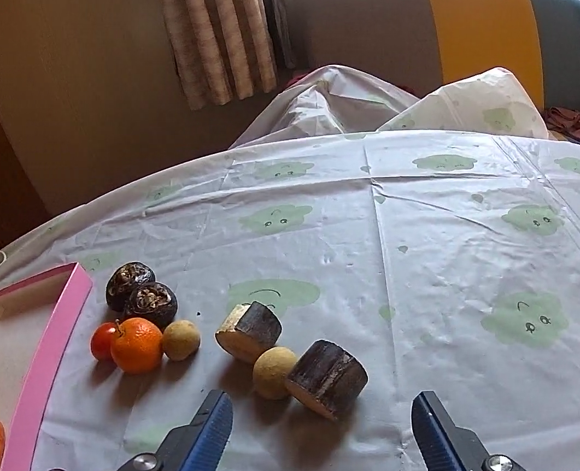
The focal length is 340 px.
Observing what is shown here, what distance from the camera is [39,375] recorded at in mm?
199

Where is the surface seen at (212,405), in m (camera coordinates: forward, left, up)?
(0.099, 0.027, -0.055)

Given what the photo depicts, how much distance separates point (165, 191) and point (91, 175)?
126.8 cm

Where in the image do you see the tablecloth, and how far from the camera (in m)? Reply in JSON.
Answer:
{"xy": [487, 264], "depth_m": 0.213}

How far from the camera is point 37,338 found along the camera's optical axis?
26.0cm

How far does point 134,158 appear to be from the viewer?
4.329ft

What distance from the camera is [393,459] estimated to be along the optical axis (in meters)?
0.126

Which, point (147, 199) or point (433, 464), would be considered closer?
point (433, 464)

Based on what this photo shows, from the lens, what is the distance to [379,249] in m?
0.250

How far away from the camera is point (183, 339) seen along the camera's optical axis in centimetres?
20.0

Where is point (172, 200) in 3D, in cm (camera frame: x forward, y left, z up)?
(39.4, 14.3, 4.7)

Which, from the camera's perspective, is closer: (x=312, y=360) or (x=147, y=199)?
(x=312, y=360)

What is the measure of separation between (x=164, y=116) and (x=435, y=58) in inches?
38.20

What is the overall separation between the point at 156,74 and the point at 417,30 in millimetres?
899

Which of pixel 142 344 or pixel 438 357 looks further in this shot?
pixel 142 344

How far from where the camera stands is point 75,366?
0.225 metres

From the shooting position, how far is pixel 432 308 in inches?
7.68

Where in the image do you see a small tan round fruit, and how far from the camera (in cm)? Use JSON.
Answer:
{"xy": [273, 372], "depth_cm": 16.3}

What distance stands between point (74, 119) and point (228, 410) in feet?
5.170
